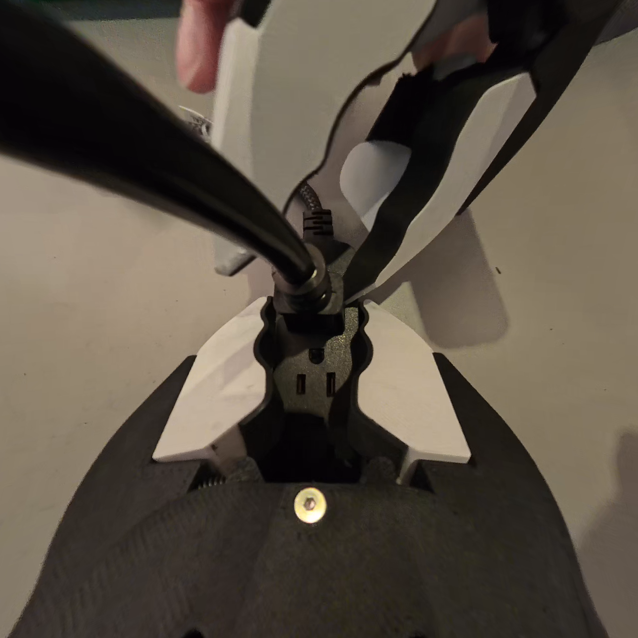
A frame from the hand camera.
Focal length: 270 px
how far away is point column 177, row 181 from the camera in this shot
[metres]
0.034 metres.

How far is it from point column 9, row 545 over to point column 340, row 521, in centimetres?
17.6 centimetres.

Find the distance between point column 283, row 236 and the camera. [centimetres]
5.6 centimetres.

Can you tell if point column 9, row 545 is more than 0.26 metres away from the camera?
Nope.

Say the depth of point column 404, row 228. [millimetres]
96 millimetres.

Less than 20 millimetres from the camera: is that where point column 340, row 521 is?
Nope.

